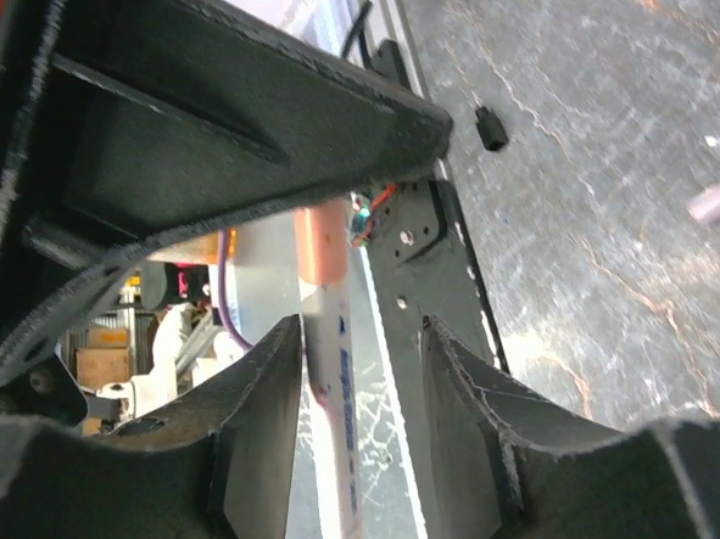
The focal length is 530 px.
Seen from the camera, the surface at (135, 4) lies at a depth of one hundred nine millimetres.
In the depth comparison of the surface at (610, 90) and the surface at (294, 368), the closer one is the surface at (294, 368).
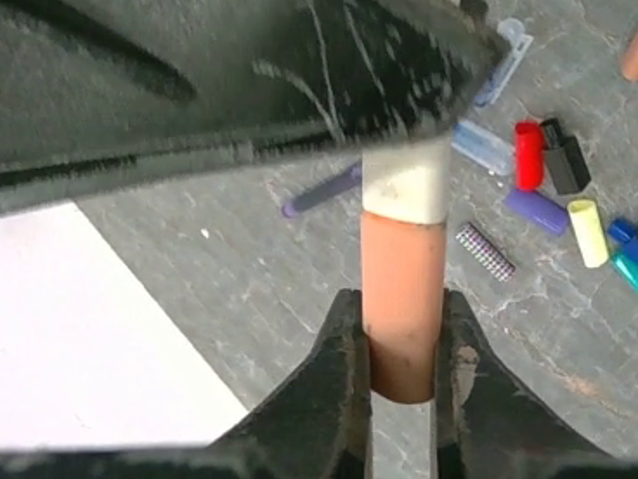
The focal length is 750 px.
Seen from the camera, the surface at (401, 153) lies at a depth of one hundred one millimetres.
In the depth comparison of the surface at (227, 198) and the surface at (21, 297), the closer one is the surface at (227, 198).
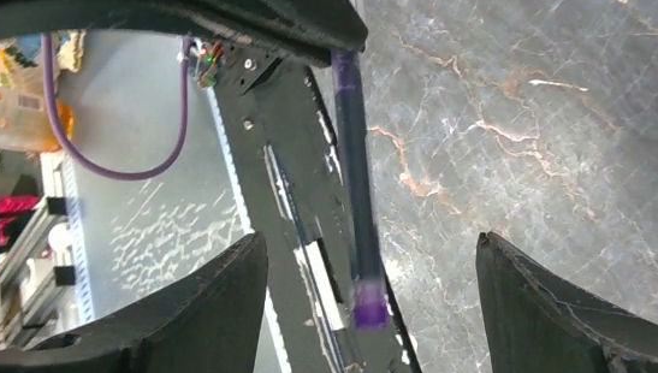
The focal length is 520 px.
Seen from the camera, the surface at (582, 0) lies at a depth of two hundred sixty-eight millimetres.
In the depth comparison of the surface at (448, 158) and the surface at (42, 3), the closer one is the surface at (42, 3).
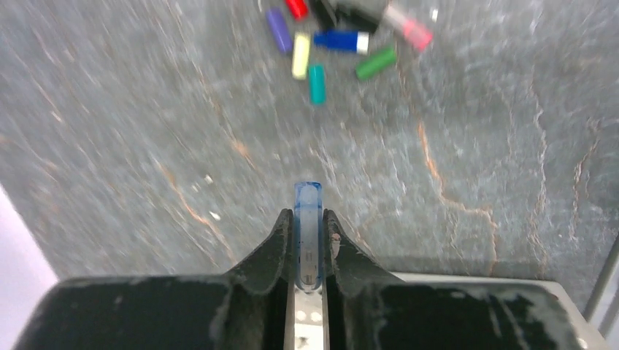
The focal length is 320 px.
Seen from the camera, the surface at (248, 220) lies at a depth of three hundred fifty millimetres.
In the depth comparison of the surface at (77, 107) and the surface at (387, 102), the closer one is the surface at (387, 102).
